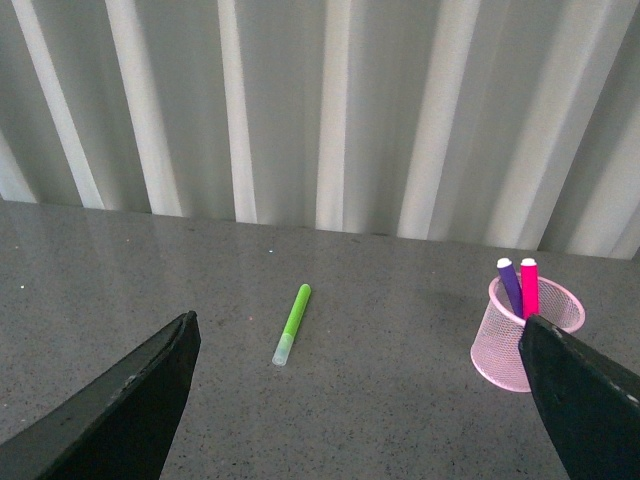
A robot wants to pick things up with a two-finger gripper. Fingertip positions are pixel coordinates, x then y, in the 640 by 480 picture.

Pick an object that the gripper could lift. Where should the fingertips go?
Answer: [[282, 318], [309, 323]]

